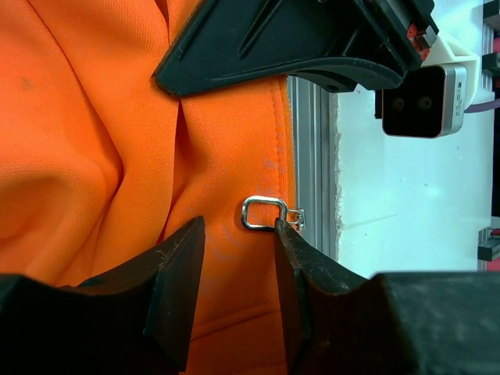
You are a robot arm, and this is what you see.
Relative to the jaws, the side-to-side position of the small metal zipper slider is 0.029 m to the right.
